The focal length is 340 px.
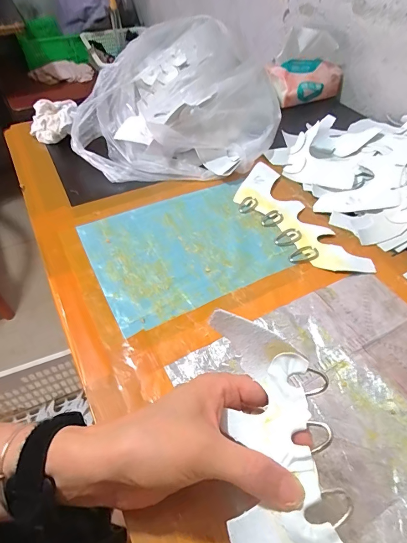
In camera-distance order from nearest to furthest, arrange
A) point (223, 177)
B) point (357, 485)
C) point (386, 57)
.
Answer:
point (357, 485)
point (223, 177)
point (386, 57)

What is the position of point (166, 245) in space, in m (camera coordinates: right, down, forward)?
(-0.044, -0.031, 0.404)

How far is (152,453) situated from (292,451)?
0.08 meters

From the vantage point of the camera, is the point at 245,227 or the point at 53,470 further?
the point at 245,227

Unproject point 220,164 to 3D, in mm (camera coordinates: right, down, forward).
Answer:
(26, -162, 522)

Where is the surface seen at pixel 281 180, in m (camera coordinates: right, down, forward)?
(0.113, -0.131, 0.495)

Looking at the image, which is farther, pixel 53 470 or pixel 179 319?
pixel 179 319

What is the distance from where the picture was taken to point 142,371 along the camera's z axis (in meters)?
0.30

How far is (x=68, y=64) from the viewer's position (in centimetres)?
164.5

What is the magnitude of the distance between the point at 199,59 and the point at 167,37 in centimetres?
6.4

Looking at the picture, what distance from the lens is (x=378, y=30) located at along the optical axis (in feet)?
1.91

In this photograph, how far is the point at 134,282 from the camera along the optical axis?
0.36m

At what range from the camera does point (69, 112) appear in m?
0.55

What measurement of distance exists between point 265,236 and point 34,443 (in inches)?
12.20

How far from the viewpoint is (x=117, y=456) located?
19.1 centimetres

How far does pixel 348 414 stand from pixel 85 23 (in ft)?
6.94

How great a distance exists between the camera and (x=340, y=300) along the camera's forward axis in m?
0.35

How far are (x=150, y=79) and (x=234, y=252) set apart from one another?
341 millimetres

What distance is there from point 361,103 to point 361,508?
0.66m

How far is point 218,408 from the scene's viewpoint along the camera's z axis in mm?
215

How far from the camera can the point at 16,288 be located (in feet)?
4.59

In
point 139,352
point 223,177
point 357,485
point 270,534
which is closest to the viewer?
point 270,534

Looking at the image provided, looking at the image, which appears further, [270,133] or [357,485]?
[270,133]
